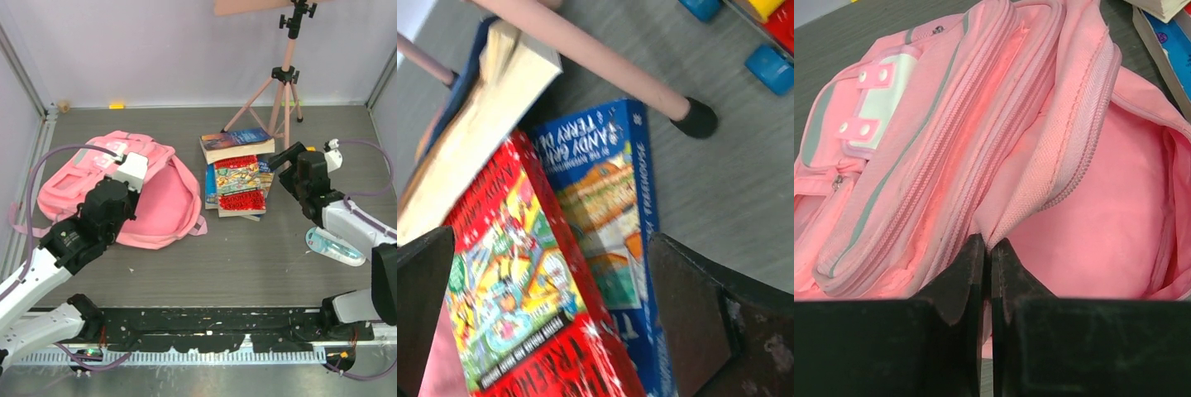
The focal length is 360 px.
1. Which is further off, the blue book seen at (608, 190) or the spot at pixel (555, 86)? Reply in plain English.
My answer is the spot at pixel (555, 86).
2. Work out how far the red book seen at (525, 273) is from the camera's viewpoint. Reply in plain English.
Maybe 0.225 m.
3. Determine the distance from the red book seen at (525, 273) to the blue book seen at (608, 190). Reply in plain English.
0.076 m or so.
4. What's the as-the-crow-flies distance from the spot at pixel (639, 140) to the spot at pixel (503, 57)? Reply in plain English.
About 0.098 m apart.
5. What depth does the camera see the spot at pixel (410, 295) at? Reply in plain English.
Close to 0.103 m.
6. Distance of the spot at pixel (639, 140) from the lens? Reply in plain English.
It's about 0.237 m away.
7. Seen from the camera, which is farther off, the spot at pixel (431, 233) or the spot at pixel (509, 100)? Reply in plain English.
I think the spot at pixel (509, 100).
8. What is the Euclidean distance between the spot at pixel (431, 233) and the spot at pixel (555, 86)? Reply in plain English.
That's roughly 0.201 m.
